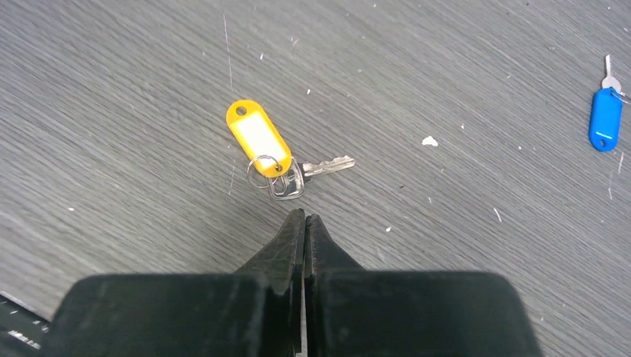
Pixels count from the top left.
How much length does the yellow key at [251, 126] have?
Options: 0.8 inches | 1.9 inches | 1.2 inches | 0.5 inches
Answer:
1.9 inches
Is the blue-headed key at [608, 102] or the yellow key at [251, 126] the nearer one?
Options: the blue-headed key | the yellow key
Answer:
the yellow key
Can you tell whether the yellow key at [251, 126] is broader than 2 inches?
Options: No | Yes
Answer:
No
